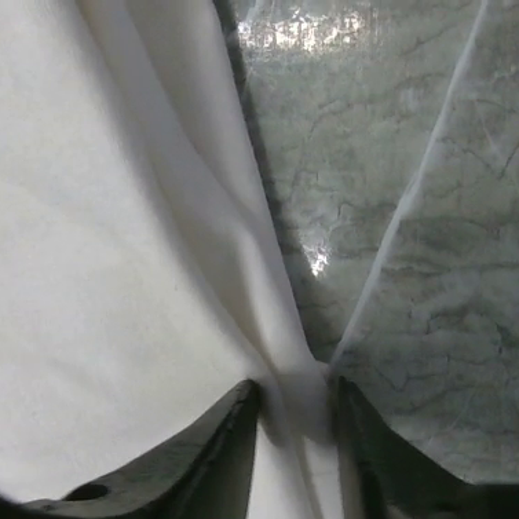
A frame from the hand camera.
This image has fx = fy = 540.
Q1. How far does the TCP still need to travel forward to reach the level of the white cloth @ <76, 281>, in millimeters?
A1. The white cloth @ <76, 281>: 19 mm.

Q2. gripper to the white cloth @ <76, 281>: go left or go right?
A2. Should be left.

